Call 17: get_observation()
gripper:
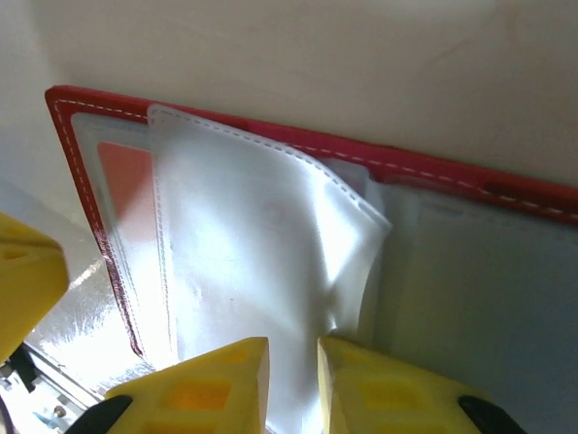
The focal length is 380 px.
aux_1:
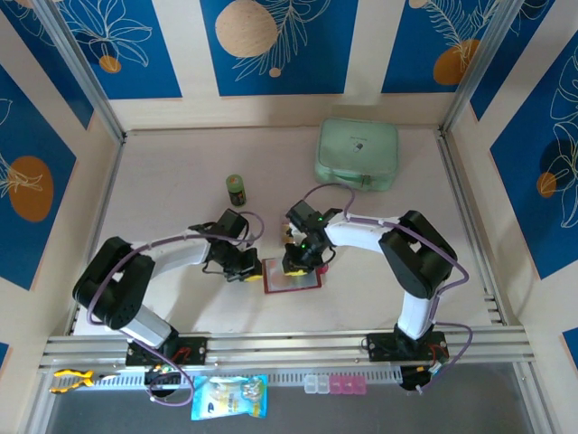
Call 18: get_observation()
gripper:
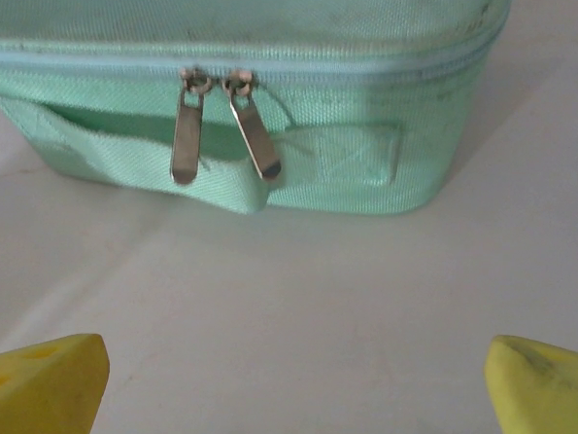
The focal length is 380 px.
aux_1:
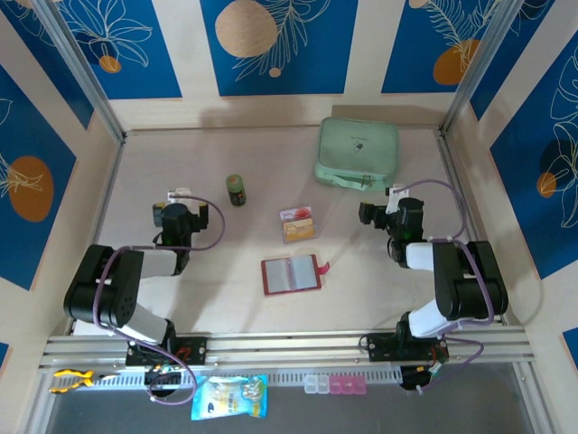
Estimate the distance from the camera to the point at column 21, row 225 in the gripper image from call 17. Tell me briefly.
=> Its depth is about 12.0 centimeters.
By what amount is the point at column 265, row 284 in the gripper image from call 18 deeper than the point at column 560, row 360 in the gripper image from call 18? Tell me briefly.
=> 10.3 centimeters behind.
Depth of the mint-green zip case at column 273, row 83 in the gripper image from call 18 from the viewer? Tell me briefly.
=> Maybe 13.7 centimeters.
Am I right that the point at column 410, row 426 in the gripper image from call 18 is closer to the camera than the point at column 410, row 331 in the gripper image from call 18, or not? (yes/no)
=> yes
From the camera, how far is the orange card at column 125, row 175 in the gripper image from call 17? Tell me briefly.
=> Roughly 9.9 centimeters from the viewpoint.
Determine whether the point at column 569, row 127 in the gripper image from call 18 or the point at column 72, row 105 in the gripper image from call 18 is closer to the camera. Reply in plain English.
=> The point at column 72, row 105 in the gripper image from call 18, by the look of it.
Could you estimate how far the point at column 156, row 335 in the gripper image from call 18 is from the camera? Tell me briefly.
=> 16.9 centimeters from the camera.
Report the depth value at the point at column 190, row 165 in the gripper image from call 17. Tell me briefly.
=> It's 8.3 centimeters away.
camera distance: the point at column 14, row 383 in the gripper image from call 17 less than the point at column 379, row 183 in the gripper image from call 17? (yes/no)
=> no
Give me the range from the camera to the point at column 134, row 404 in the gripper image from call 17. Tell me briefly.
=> Roughly 6.1 centimeters.
